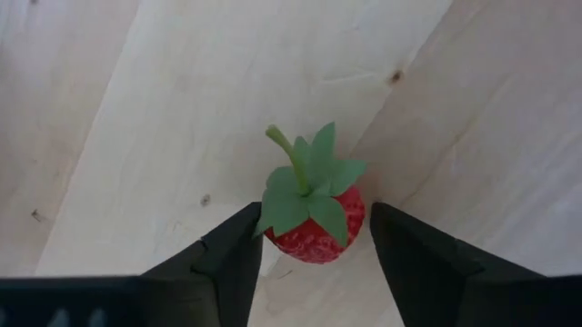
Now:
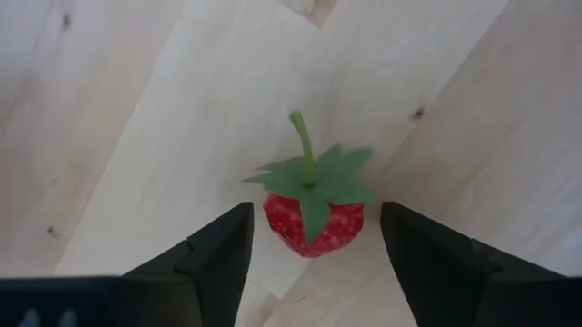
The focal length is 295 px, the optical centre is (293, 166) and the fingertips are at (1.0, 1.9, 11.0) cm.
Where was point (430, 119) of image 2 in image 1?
[408, 82]
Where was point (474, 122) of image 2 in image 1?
[457, 83]
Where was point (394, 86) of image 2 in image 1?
[368, 48]
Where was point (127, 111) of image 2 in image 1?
[101, 88]
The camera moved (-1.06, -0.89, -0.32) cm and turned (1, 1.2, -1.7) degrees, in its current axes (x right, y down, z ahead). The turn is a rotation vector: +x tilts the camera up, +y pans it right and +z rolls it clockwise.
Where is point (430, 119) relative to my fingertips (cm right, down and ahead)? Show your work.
In image 1: (408, 82)
Lens distortion: small
With the camera's turn undone = (408, 82) rotated by (-1, -1.2, 1.7) degrees = (403, 91)
Shift in y = 91 − 119 = -28 px
Pixels from centre = 91 − 166 = -75 px
Depth = (focal length × move down − pixels from centre × move ahead) / shift = (295 × (-0.89) − (-75) × (-0.32)) / (-28) = (-262.55 − 24) / (-28) = -286.55 / (-28) = 10.2 cm
Right of the camera = (x − centre x) × depth / focal length = (430 − 293) × 10.2 / 295 = 4.7 cm
Down from the camera = (y − centre y) × depth / focal length = (119 − 166) × 10.2 / 295 = -1.6 cm
Offset = (right, down, depth) − fingertips = (4.7, -1.6, 10.2) − (1.0, 1.9, 11.0) = (3.7, -3.5, -0.8) cm
Between the fingers? no
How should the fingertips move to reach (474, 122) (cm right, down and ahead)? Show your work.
In image 1: (457, 83)
Lens distortion: small
With the camera's turn undone = (457, 83) rotated by (-1, -1.2, 1.7) degrees = (451, 94)
Shift in y = 94 − 122 = -28 px
Pixels from centre = 94 − 166 = -72 px
Depth = (focal length × move down − pixels from centre × move ahead) / shift = (295 × (-0.89) − (-72) × (-0.32)) / (-28) = (-262.55 − 23.04) / (-28) = -285.59 / (-28) = 10.2 cm
Right of the camera = (x − centre x) × depth / focal length = (474 − 293) × 10.2 / 295 = 6.3 cm
Down from the camera = (y − centre y) × depth / focal length = (122 − 166) × 10.2 / 295 = -1.5 cm
Offset = (right, down, depth) − fingertips = (6.3, -1.5, 10.2) − (1.0, 1.9, 11.0) = (5.3, -3.4, -0.8) cm
Between the fingers? no
